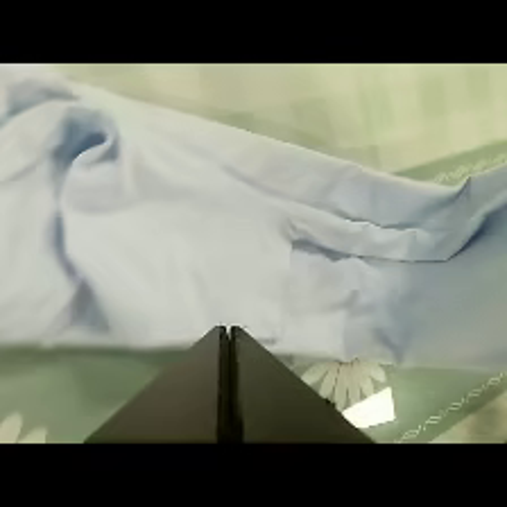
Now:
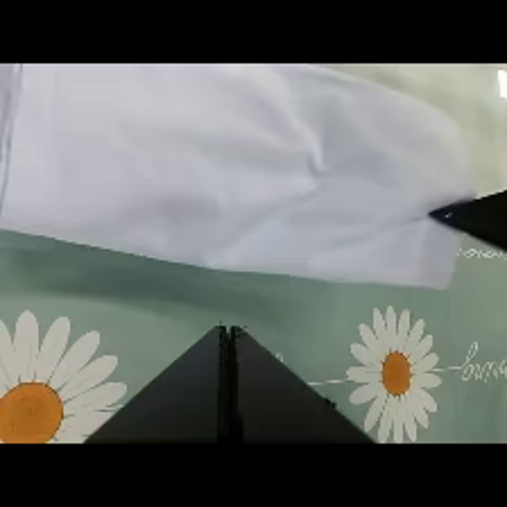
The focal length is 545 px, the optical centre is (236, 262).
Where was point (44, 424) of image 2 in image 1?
out of view
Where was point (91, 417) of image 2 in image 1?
out of view
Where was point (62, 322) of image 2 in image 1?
out of view
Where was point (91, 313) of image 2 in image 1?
out of view
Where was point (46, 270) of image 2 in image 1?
out of view
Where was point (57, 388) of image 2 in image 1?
out of view
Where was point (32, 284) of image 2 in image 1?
out of view
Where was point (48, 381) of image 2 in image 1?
out of view
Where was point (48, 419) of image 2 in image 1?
out of view
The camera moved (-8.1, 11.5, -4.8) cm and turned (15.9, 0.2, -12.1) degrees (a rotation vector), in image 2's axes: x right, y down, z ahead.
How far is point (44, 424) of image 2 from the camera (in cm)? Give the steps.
Match in image 1: out of view, so can't triangulate
Depth by eye ≈ 31.8 cm
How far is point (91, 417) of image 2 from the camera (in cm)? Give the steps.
Match in image 1: out of view, so can't triangulate
Depth by eye ≈ 33.5 cm
